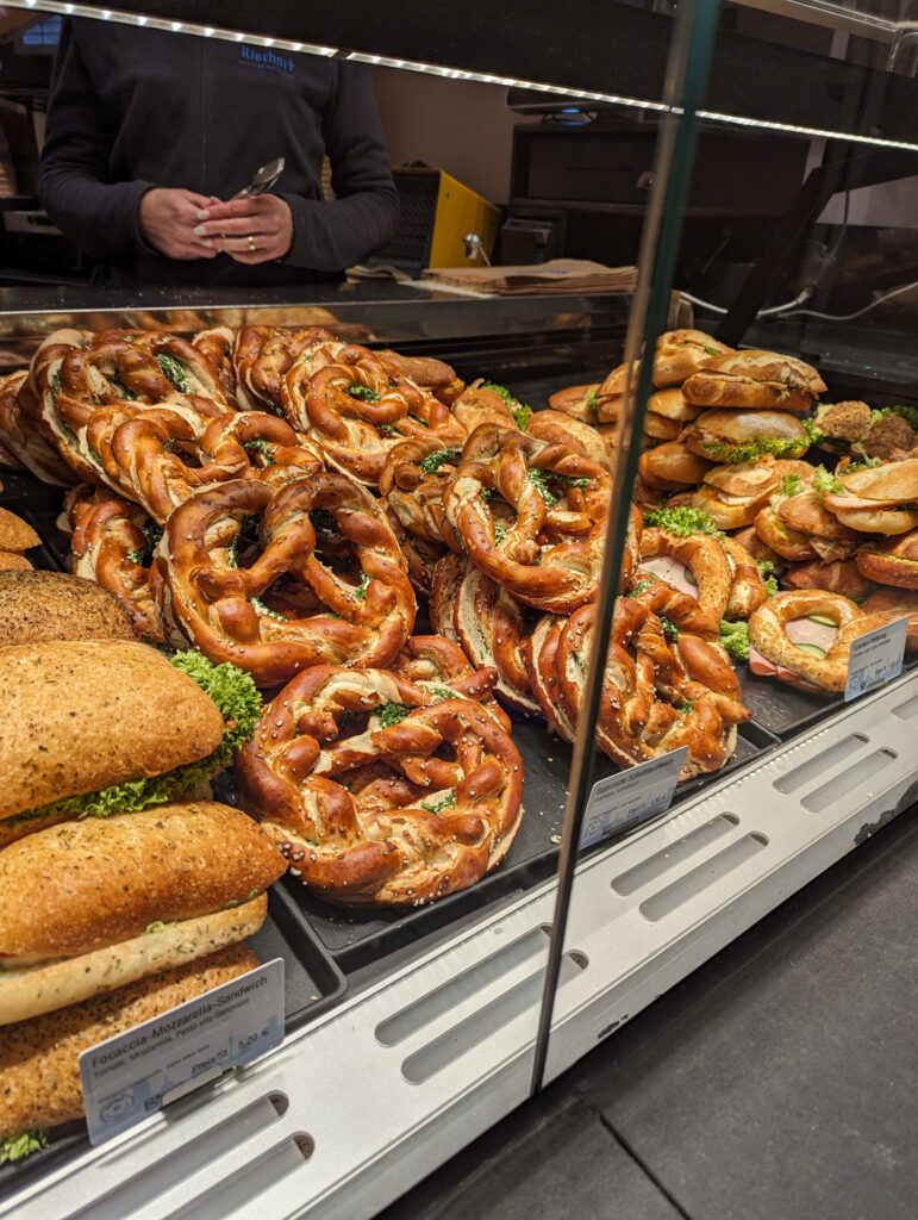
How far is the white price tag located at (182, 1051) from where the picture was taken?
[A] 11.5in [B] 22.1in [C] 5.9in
B
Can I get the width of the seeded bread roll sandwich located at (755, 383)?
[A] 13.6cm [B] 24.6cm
A
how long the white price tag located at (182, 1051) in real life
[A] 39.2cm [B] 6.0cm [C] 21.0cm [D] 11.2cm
D
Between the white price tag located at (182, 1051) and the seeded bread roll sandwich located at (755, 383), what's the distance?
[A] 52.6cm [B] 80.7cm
B
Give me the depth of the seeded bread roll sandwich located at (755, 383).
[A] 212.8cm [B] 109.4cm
B
